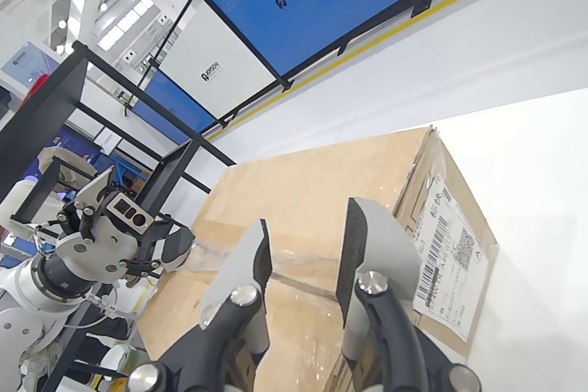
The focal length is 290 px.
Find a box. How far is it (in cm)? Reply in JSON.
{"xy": [302, 192], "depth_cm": 23.9}
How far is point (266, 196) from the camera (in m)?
0.280
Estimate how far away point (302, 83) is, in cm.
245.6
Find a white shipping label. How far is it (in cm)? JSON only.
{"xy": [454, 261], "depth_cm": 20.7}
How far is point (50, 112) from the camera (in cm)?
67.5
